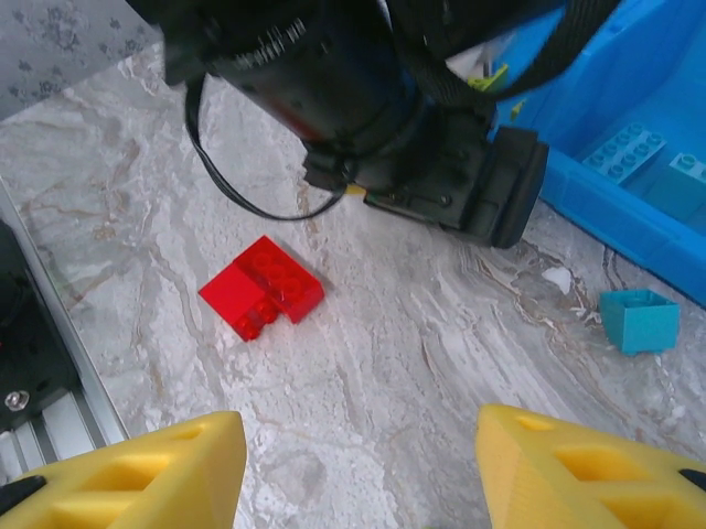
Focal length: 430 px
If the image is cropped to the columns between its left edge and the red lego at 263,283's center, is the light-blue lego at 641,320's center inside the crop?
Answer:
No.
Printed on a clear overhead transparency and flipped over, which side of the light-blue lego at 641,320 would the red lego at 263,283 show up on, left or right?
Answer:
Right.
